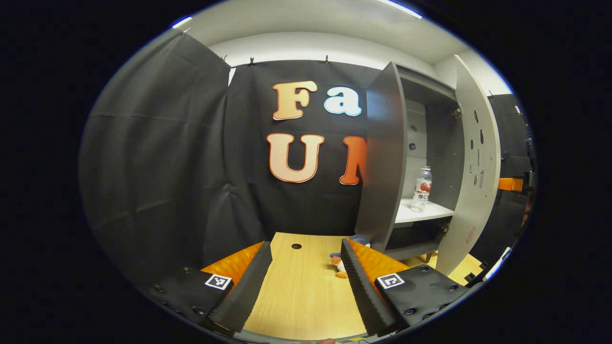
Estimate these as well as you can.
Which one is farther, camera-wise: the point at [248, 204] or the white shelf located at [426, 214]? I'd go with the point at [248, 204].
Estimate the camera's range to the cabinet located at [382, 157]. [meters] 0.525 m, roughly.
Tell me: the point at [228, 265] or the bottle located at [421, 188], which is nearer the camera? The point at [228, 265], I think.
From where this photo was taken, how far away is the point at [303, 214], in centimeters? Estimated at 91.1 cm.
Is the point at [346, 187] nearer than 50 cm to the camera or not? no
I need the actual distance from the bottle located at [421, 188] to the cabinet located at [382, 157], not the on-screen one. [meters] I get 0.213 m.
